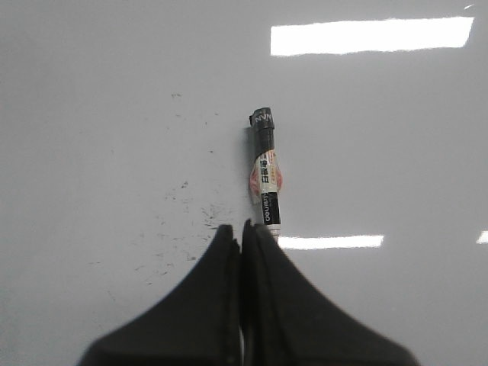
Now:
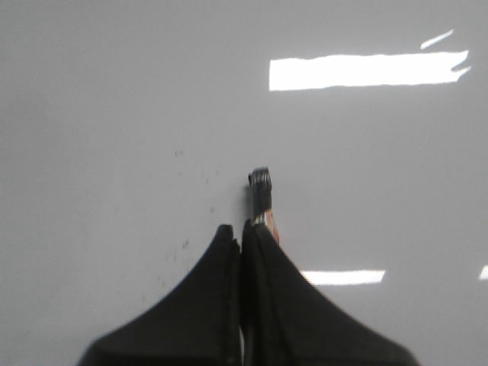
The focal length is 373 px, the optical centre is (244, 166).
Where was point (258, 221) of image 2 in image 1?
[259, 162]
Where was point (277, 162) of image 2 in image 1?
[279, 103]
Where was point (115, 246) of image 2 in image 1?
[111, 188]
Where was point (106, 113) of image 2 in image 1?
[99, 53]
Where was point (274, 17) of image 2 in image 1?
out of view
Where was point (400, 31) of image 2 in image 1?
out of view
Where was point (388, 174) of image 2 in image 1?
[395, 116]
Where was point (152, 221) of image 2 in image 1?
[150, 163]
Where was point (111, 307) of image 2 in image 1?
[109, 248]
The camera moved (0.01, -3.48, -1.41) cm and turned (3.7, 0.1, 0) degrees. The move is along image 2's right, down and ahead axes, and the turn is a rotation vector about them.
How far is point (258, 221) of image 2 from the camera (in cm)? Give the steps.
Match in image 1: (259, 162)
Lens distortion: small
With the camera's turn undone = (259, 162) rotated by (-3.7, -0.1, 0) degrees = (258, 186)
Disparity in y = 186 − 221 = -35 px
Pixels from centre = 186 − 166 = 20 px
Depth = (focal length × move down − pixels from centre × move ahead) ÷ disparity = (373 × (-3.48) − 20 × (-1.41)) ÷ (-35) = (-1298.04 − (-28.2)) ÷ (-35) = -1269.84 ÷ (-35) = 36.3 cm
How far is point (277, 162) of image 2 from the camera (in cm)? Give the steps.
Match in image 1: (279, 103)
Lens distortion: small
With the camera's turn undone = (279, 103) rotated by (-3.7, -0.1, 0) degrees = (278, 128)
Disparity in y = 128 − 162 = -34 px
Pixels from centre = 128 − 166 = -38 px
Depth = (focal length × move down − pixels from centre × move ahead) ÷ disparity = (373 × (-3.48) − (-38) × (-1.41)) ÷ (-34) = (-1298.04 − 53.58) ÷ (-34) = -1351.62 ÷ (-34) = 39.8 cm
